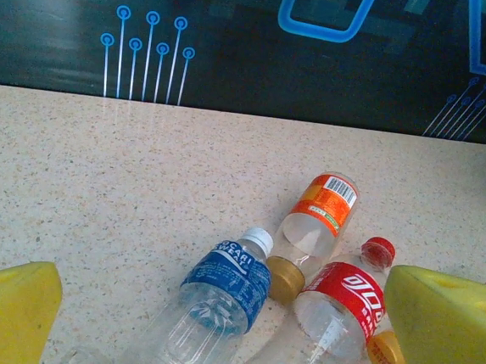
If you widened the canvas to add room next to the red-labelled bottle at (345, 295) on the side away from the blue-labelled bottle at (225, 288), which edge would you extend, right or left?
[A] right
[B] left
A
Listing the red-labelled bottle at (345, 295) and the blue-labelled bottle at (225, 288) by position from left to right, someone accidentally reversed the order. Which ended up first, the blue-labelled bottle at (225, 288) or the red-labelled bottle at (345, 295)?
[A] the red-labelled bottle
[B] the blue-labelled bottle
A
